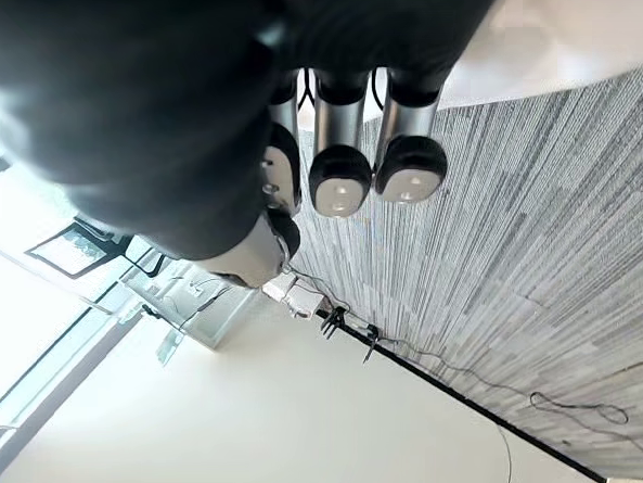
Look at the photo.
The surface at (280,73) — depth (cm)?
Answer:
Roughly 6.8 centimetres.
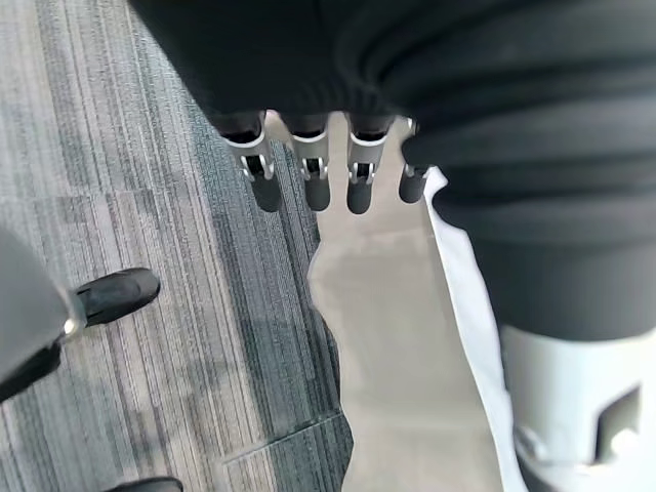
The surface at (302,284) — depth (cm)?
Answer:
Roughly 63.0 centimetres.
